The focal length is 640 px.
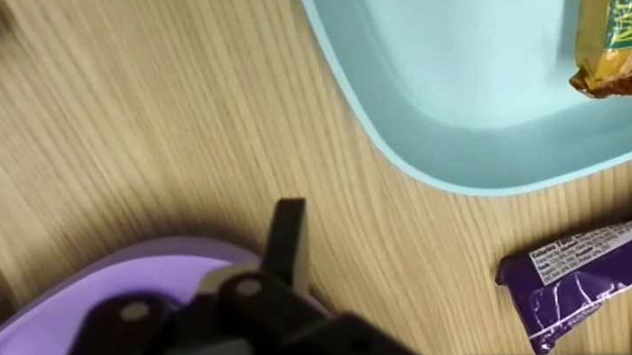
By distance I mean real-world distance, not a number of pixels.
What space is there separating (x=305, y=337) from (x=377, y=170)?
193mm

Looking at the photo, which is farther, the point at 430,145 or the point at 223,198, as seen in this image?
the point at 223,198

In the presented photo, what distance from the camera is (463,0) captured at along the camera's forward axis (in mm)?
241

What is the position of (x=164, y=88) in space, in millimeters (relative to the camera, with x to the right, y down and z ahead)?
(-59, -35, 257)

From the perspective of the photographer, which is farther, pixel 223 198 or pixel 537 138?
pixel 223 198

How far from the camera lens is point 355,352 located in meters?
0.090

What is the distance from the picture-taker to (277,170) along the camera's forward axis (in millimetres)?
281

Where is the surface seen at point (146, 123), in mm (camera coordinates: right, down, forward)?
(-68, -22, 264)

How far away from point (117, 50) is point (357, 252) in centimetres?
14.2

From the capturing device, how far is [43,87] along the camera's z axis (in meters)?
0.254

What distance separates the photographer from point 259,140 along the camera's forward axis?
0.892 feet

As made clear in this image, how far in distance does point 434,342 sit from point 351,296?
59 mm

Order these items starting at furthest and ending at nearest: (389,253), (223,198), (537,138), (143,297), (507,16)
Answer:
(389,253) > (223,198) > (537,138) > (507,16) > (143,297)

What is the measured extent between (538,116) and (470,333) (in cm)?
13.3

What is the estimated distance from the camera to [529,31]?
0.249 metres

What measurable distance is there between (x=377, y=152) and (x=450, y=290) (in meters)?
0.093

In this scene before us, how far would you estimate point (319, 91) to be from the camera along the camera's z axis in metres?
0.261

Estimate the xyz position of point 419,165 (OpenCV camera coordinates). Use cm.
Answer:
(4.1, -0.5, 24.9)

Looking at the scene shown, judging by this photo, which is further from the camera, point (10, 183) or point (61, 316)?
point (61, 316)

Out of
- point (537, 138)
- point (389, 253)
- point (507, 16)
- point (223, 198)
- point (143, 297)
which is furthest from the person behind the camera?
point (389, 253)

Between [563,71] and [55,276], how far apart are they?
0.244 meters

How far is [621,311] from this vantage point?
13.46 inches

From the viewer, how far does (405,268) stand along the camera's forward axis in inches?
12.42
